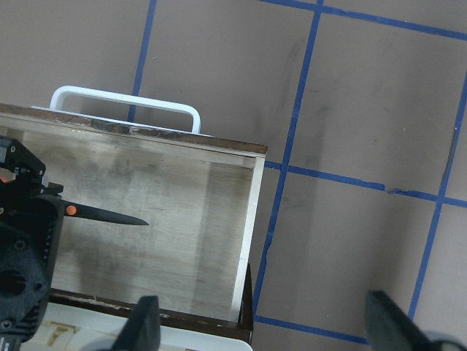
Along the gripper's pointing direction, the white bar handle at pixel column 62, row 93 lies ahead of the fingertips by 9.2 inches.
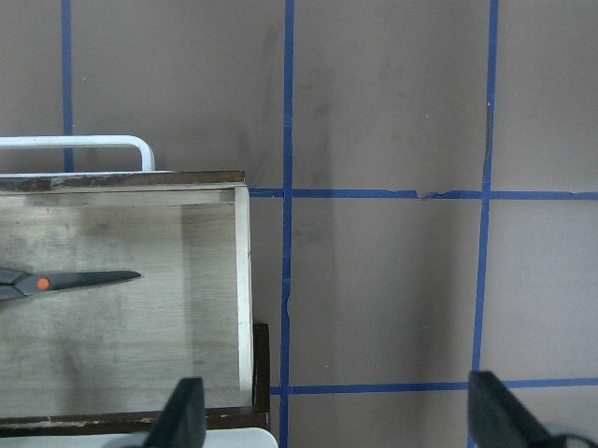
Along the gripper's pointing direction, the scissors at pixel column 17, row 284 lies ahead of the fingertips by 8.5 inches.
